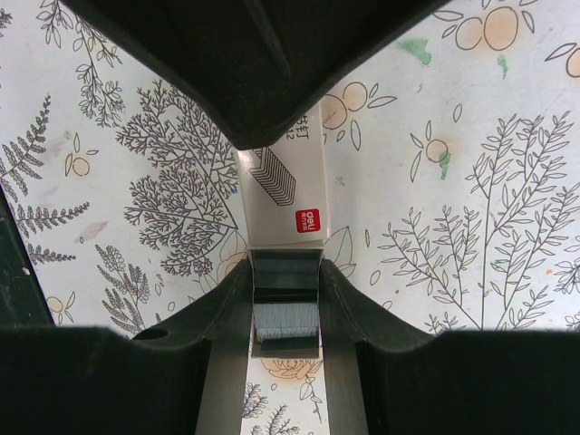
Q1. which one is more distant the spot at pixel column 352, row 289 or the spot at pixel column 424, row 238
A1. The spot at pixel column 424, row 238

